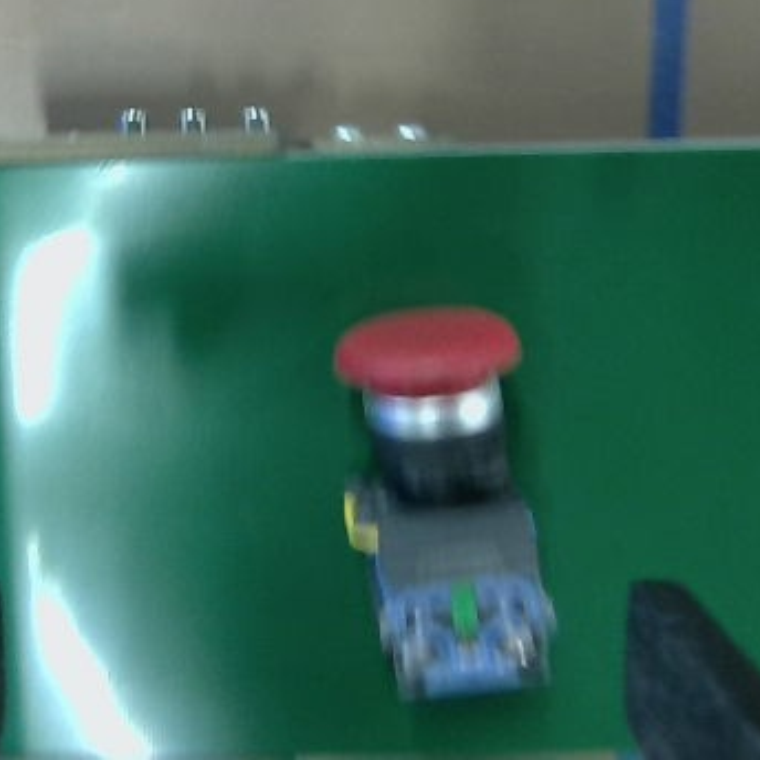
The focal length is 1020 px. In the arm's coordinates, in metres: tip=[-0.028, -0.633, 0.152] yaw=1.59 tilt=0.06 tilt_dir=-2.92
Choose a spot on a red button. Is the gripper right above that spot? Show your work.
Red button: at (438, 350)
Where the gripper would land: (304, 456)
Gap right in the image ≈ 0.031 m
Gap up in the image ≈ 0.026 m
Image right, in the arm's axes = (cos(yaw), sin(yaw)) = (cos(1.59), sin(1.59)) = (-0.019, 1.000)
Image up, in the arm's axes = (-sin(yaw), cos(yaw)) = (-1.000, -0.019)
Move = gap right × image right + gap up × image up = 0.031 × (-0.019, 1.000) + 0.026 × (-1.000, -0.019) = (-0.027, 0.031) m
Goal = tip + move = (-0.028, -0.633) + (-0.027, 0.031) = (-0.055, -0.602) m
Length of the move = √((-0.027)² + 0.031²) = 0.041 m
Lined up (within 0.02 m)? 0.041 ≥ 0.02, so no
